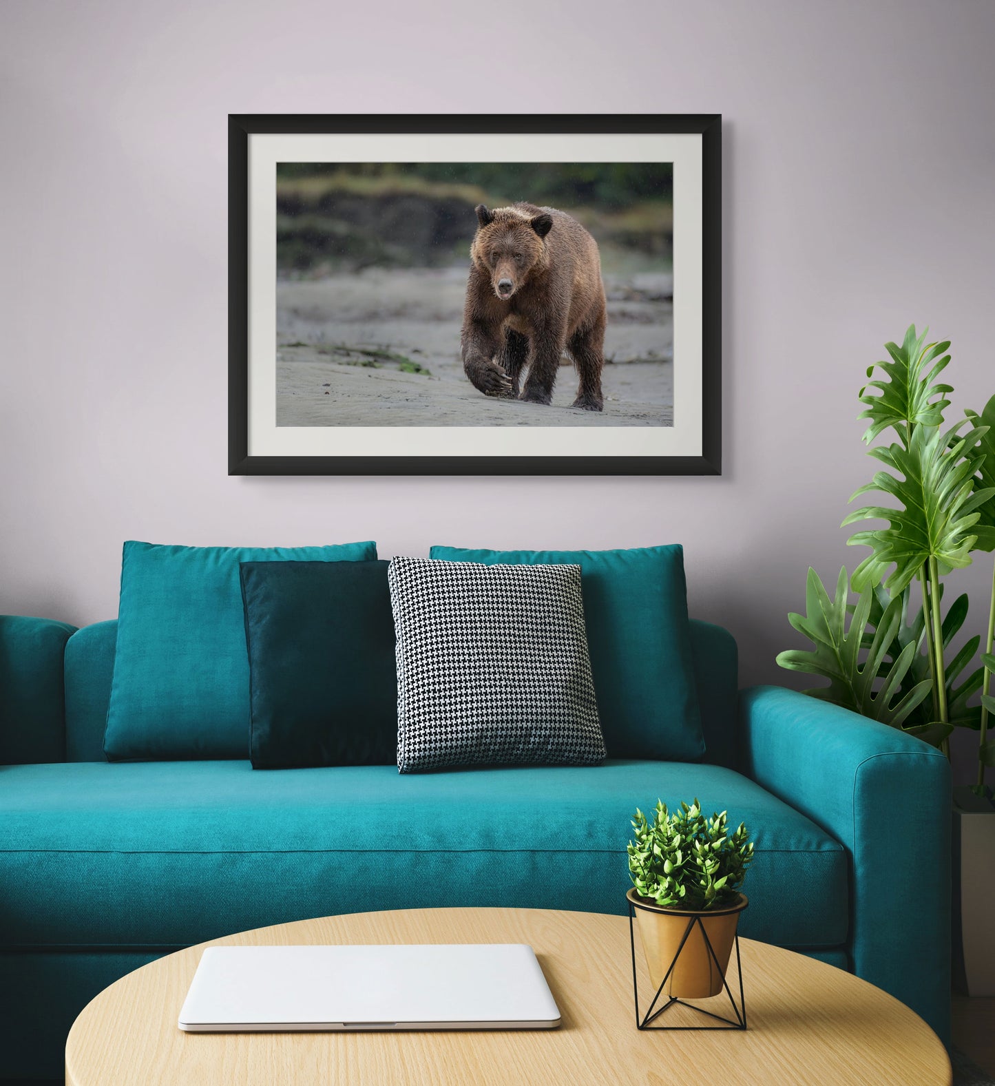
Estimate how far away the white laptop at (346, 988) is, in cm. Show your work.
Edges: (190, 988), (549, 986)
Physical size ≈ 37.0 cm
Size in pixels = sqrt((549 - 190)^2 + (988 - 986)^2) = 359 px
Focal length ≈ 960 px
Distance from the camera = focal length * physical size / size in pixels = 960 * 37.0 / 359 = 98.9 cm
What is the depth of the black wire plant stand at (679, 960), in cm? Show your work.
Edges: (637, 893), (637, 1028)
Physical size ≈ 13.3 cm
Size in pixels = 1028 - 893 = 135 px
Distance from the camera = focal length * physical size / size in pixels = 960 * 13.3 / 135 = 94.6 cm
